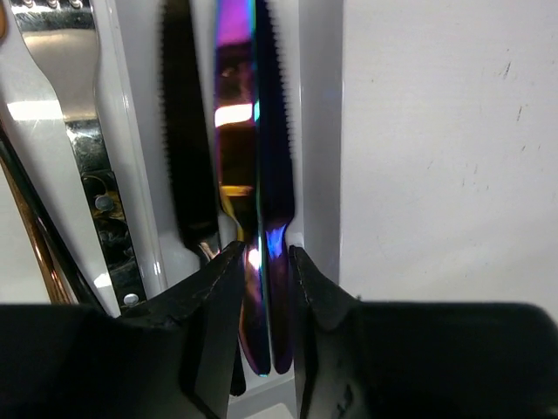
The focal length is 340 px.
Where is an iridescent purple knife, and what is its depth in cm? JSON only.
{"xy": [236, 113], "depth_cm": 15.0}
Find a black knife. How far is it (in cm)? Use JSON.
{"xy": [186, 158], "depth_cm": 14.9}
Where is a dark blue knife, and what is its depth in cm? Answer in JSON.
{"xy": [273, 175], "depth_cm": 16.3}
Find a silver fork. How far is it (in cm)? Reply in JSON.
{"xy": [74, 105], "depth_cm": 12.5}
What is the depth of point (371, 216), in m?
0.21
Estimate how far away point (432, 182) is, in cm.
22.7
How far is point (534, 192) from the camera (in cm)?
28.1
